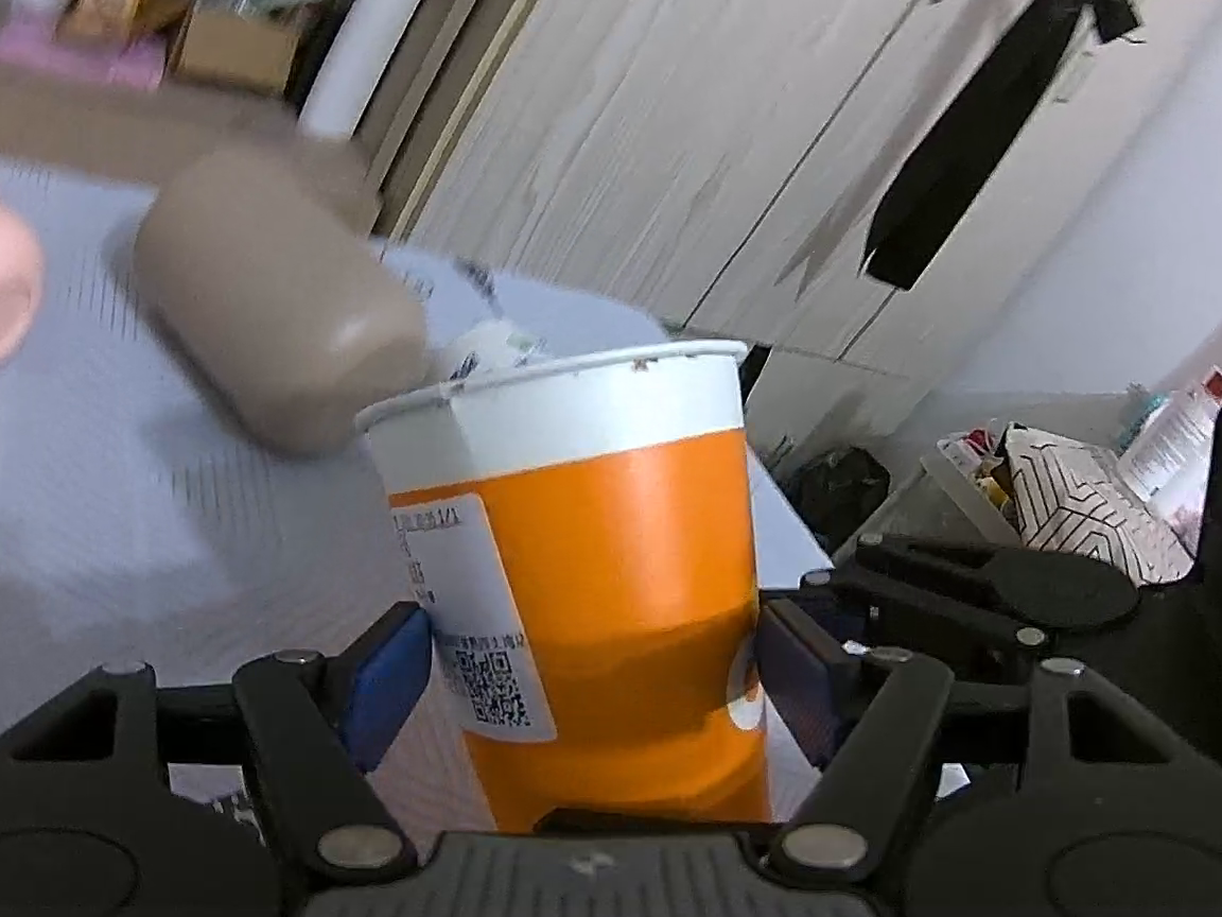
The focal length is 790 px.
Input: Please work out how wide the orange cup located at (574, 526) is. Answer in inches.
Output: Maybe 2.3 inches.
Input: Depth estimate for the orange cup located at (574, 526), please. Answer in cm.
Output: Somewhere near 12.0 centimetres.
